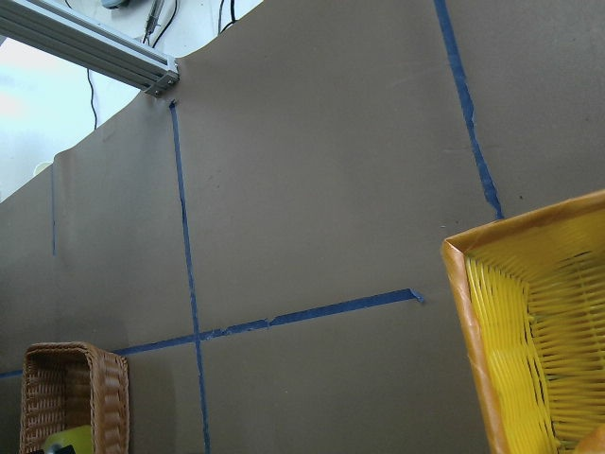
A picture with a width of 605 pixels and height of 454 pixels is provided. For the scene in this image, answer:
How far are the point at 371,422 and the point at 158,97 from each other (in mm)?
557

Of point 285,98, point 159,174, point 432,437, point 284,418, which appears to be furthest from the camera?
point 159,174

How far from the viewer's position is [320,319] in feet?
1.516

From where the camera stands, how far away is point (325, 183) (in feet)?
1.563

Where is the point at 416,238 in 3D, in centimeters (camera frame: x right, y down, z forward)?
(10.5, 1.2, 40.7)

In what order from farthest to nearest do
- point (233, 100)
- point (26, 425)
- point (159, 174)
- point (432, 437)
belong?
point (26, 425) → point (159, 174) → point (233, 100) → point (432, 437)

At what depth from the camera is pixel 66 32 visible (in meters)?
0.535

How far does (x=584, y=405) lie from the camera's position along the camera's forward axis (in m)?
0.306

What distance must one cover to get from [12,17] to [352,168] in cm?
43.1

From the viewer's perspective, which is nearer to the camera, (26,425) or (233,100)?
(233,100)

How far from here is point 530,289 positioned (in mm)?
333

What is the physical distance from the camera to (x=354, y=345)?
43.4 centimetres

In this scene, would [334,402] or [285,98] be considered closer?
[334,402]

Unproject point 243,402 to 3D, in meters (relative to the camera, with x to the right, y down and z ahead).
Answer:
(-0.071, 0.208, 0.515)

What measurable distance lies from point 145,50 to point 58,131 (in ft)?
2.317

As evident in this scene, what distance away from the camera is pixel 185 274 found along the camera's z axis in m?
0.604

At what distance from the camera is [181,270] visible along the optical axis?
0.609 m

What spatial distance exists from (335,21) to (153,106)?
343 mm

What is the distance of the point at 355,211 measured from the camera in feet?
1.475

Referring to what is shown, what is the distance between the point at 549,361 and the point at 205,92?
52.4 centimetres

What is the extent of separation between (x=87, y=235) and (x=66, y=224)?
3.37 inches

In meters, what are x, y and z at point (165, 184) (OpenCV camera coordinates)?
(-0.206, -0.061, 0.653)

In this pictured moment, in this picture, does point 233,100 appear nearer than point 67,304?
Yes
